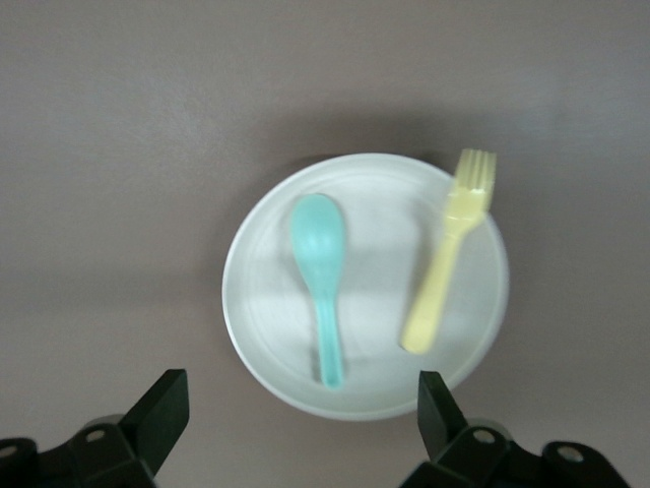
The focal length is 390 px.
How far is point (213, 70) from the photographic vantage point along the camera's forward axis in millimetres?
248

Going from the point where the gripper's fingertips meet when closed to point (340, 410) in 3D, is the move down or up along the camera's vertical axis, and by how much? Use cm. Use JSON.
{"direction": "down", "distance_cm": 6.4}

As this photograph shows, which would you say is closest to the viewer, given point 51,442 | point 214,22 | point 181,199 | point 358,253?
point 214,22

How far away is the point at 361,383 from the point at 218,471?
14.9 cm

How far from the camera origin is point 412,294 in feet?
0.996

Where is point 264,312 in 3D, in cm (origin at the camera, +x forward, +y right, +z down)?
(29.5, -4.8, 4.8)

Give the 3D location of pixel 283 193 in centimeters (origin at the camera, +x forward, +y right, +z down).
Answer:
(26.4, -3.0, -3.7)

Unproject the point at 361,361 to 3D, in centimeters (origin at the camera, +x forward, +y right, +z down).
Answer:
(31.6, 2.6, 9.1)

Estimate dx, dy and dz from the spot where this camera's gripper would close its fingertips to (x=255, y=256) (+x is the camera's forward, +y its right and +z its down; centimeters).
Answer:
(11.7, -4.2, -5.6)

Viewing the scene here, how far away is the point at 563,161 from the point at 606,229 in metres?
0.068

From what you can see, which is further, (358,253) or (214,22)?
(358,253)

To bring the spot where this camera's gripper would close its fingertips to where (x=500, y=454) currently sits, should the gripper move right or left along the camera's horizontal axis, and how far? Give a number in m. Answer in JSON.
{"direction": "right", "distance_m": 0.053}

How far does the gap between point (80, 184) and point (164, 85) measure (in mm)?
87

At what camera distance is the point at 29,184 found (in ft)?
0.850

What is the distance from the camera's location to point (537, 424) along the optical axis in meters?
0.349

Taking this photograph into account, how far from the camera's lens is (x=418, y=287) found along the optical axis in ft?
0.992

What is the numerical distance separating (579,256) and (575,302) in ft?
0.129

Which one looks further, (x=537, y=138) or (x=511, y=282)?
(x=511, y=282)

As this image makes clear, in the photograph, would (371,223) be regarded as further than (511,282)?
No

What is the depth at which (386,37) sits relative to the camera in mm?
250

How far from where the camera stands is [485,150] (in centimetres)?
27.6

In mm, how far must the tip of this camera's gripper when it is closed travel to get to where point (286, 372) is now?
148

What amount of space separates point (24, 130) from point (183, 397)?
8.54 inches

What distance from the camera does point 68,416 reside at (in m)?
0.311

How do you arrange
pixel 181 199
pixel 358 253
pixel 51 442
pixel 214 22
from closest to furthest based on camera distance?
1. pixel 214 22
2. pixel 181 199
3. pixel 358 253
4. pixel 51 442

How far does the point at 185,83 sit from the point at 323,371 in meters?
0.226

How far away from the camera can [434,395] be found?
12.9 centimetres
